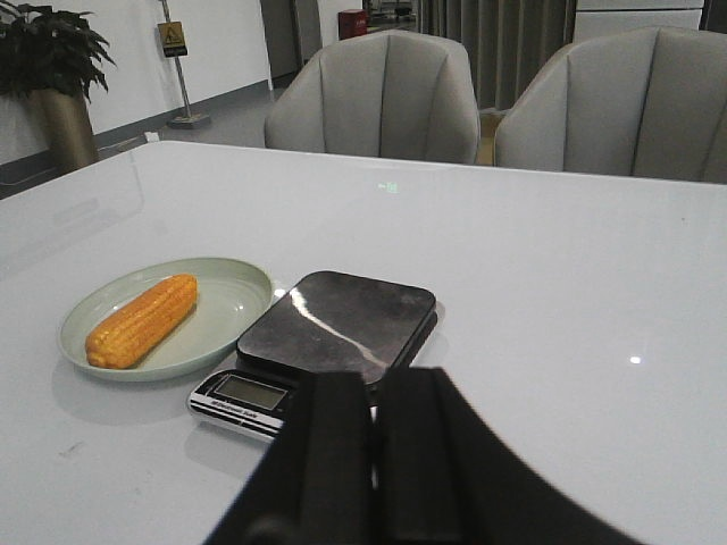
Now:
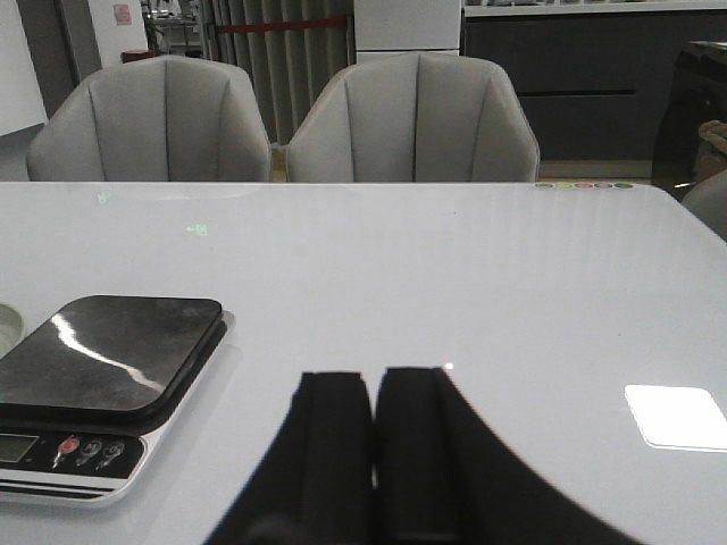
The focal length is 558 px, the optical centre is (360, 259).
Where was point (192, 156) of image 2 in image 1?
[403, 129]
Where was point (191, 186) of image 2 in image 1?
[403, 164]
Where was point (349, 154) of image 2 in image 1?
[562, 136]
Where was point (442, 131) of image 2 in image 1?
[676, 115]
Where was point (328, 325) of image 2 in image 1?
[533, 328]
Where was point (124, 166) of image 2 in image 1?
[341, 136]
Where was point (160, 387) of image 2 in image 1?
[384, 367]
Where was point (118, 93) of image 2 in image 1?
[344, 67]
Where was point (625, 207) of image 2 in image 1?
out of view
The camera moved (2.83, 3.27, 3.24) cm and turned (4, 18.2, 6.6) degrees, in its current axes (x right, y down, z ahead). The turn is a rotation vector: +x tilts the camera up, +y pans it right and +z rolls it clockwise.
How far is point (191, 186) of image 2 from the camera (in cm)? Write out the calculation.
Match in image 1: (403, 164)
Lens distortion: small
Corrected for the turn = (403, 164) rotated by (-4, -18.2, -6.6) degrees = (214, 208)
Disparity in x = 214 - 191 = 23 px
Pixels from centre = 214 - 360 = -146 px
Depth = (focal length * move right - pixels from centre * move ahead) / disparity = (558 * 2.83 - (-146) * 3.24) / 23 = (1579.14 - (-473.04)) / 23 = 2052.18 / 23 = 89.2 cm
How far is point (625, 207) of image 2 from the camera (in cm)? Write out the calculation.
Match in image 1: out of view, so can't triangulate
Depth by eye ~ 75.2 cm
